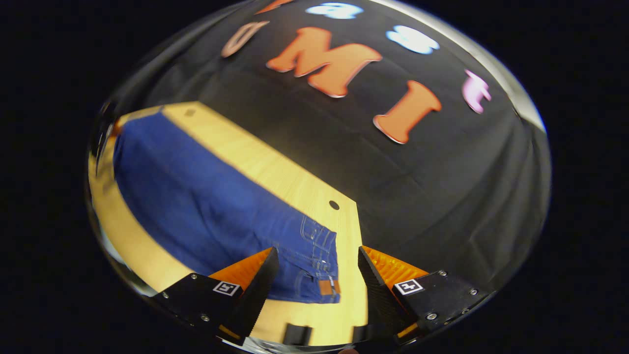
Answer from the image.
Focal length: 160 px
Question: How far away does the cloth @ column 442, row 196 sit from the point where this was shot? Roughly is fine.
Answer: 61 centimeters

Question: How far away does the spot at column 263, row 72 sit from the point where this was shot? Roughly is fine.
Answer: 47 centimeters

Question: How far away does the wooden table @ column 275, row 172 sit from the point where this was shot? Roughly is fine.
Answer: 58 centimeters

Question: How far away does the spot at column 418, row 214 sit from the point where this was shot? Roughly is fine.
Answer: 68 centimeters

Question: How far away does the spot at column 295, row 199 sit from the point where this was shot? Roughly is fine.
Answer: 51 centimeters

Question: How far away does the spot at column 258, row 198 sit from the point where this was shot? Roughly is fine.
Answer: 41 centimeters

